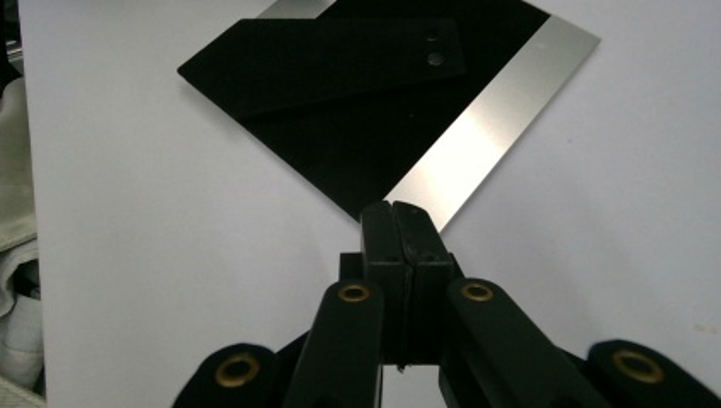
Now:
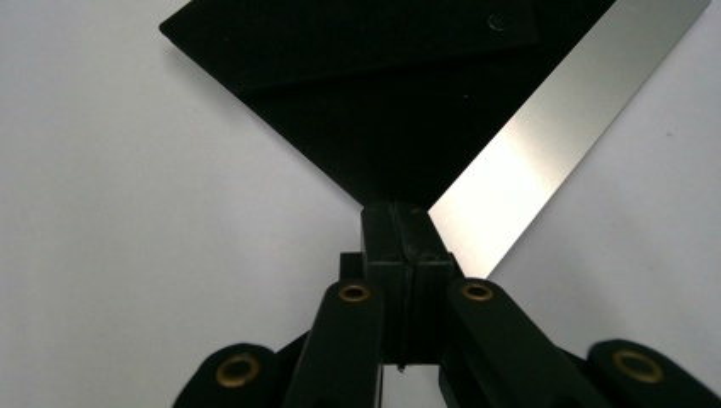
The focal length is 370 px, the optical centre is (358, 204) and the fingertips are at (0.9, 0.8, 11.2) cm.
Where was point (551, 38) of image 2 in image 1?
[477, 69]
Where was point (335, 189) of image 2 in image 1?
[313, 190]
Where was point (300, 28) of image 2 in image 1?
[284, 67]
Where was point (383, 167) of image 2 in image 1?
[349, 172]
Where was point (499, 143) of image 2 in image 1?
[436, 149]
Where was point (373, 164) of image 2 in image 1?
[342, 170]
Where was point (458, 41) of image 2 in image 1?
[405, 73]
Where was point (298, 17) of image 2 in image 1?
[283, 59]
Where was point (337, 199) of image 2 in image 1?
[315, 199]
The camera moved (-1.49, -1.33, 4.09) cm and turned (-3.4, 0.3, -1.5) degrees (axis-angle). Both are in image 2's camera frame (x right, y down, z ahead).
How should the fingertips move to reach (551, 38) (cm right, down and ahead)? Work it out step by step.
Same point in image 1: (477, 69)
Lens distortion: small
Without the rotation = (477, 69) rotated by (3.4, -0.3, 1.5) degrees = (482, 47)
Parallax in x = 482 - 551 = -69 px
Pixels from centre = 482 - 358 = 124 px
Depth = (focal length * move right - pixels from centre * move ahead) / parallax = (370 * (-1.49) - 124 * 4.09) / (-69) = (-551.3 - 507.16) / (-69) = -1058.46 / (-69) = 15.3 cm
Right of the camera = (x - centre x) * depth / focal length = (551 - 358) * 15.3 / 370 = 8.0 cm
Down from the camera = (y - centre y) * depth / focal length = (38 - 204) * 15.3 / 370 = -6.9 cm
Offset = (right, down, depth) - fingertips = (8.0, -6.9, 15.3) - (0.9, 0.8, 11.2) = (7.1, -7.7, 4.1) cm
If I closed now, would that point be between the fingertips? no
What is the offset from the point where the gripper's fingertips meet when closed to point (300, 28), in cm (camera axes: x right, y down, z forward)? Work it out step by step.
Same point in image 1: (284, 67)
Lens distortion: small
Without the rotation = (284, 67) rotated by (3.4, -0.3, 1.5) degrees = (284, 39)
Parallax in x = 284 - 300 = -16 px
Pixels from centre = 284 - 358 = -74 px
Depth = (focal length * move right - pixels from centre * move ahead) / parallax = (370 * (-1.49) - (-74) * 4.09) / (-16) = (-551.3 - (-302.66)) / (-16) = -248.64 / (-16) = 15.5 cm
Right of the camera = (x - centre x) * depth / focal length = (300 - 358) * 15.5 / 370 = -2.4 cm
Down from the camera = (y - centre y) * depth / focal length = (28 - 204) * 15.5 / 370 = -7.4 cm
Offset = (right, down, depth) - fingertips = (-2.4, -7.4, 15.5) - (0.9, 0.8, 11.2) = (-3.3, -8.2, 4.3) cm
If I closed now, would that point be between the fingertips? no
